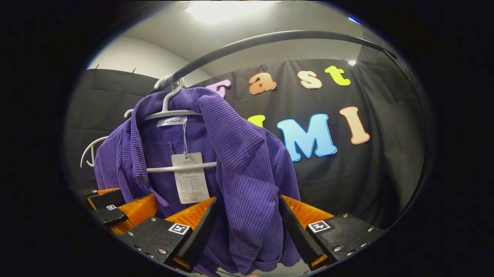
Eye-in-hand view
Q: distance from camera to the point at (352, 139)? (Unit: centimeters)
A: It's 56.9cm away.
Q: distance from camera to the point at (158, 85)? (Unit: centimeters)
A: It's 16.1cm away.
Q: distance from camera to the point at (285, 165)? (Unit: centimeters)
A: It's 18.6cm away.
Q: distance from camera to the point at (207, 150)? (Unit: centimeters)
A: It's 18.5cm away.
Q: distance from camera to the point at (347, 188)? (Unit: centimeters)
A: It's 52.9cm away.
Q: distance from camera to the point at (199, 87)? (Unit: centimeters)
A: It's 110.2cm away.
